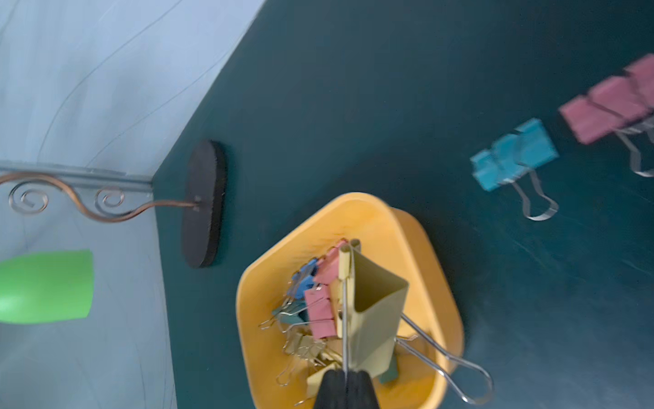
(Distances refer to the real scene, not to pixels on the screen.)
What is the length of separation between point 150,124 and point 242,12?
0.296 metres

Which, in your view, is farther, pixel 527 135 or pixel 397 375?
pixel 397 375

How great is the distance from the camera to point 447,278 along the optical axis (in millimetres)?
256

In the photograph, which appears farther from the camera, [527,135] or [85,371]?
[85,371]

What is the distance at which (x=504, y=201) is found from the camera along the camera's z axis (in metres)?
0.231

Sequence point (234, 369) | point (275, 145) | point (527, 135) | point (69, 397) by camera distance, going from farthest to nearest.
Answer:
1. point (69, 397)
2. point (234, 369)
3. point (275, 145)
4. point (527, 135)

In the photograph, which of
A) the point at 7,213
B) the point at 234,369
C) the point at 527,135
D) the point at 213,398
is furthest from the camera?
the point at 7,213

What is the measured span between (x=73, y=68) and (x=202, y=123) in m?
0.199

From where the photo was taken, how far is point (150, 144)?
678 mm

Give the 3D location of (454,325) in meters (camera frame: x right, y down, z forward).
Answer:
(0.096, 0.085, 0.224)

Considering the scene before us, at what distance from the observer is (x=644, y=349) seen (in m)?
0.173

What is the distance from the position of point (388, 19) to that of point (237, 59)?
30.1cm

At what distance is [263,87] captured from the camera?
468 millimetres

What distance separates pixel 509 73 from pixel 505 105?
0.077 feet

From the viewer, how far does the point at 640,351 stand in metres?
0.174

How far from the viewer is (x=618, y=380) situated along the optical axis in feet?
0.589

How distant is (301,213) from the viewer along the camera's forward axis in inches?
15.27

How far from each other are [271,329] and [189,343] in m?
0.294

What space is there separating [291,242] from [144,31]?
16.07 inches

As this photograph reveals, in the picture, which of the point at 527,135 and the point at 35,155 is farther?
the point at 35,155

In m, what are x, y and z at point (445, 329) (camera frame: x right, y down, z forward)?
(0.083, 0.082, 0.209)

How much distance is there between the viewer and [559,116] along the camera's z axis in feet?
0.695

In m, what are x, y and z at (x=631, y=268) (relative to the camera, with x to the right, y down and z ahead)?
(0.187, 0.037, 0.180)
